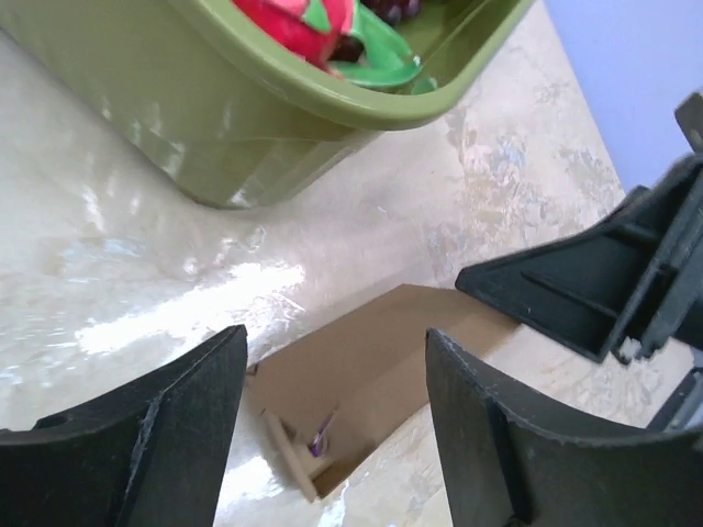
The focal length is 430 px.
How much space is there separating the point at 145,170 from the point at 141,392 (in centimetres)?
21.4

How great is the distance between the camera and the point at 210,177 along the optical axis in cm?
22.2

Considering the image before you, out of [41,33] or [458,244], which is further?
[458,244]

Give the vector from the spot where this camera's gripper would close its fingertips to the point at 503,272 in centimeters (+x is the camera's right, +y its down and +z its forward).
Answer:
(8.4, -2.1, 7.4)

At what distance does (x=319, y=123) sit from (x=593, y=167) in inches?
20.57

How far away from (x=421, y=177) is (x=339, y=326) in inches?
6.85

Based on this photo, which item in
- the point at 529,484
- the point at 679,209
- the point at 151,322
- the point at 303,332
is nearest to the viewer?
the point at 529,484

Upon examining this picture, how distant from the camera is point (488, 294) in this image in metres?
0.226

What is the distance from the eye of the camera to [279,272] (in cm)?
29.5

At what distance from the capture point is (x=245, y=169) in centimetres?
20.7

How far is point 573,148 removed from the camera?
547 millimetres

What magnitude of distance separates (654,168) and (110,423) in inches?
28.46

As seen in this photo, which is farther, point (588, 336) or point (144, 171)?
point (144, 171)

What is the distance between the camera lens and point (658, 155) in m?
0.592

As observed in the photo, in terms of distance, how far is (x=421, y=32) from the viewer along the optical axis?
0.400 m

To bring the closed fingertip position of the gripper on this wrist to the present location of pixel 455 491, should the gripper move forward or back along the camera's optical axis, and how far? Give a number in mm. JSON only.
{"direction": "back", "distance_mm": 44}

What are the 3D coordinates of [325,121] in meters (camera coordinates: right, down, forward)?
(-0.012, -0.055, 0.160)

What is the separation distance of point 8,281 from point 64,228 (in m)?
0.037

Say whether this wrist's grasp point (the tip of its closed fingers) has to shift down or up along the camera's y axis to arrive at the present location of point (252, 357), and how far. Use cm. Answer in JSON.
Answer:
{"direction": "down", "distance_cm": 3.3}

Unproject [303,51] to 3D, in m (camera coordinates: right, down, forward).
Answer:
(-0.031, -0.121, 0.239)

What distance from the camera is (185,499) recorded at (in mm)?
94

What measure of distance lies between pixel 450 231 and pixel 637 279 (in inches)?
8.10

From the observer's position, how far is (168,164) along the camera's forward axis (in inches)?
8.98

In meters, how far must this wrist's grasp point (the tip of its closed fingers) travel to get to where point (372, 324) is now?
0.124

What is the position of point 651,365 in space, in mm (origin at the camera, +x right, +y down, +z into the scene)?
(362, 121, 523)

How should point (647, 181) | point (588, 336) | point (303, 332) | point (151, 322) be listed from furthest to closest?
point (647, 181)
point (303, 332)
point (151, 322)
point (588, 336)
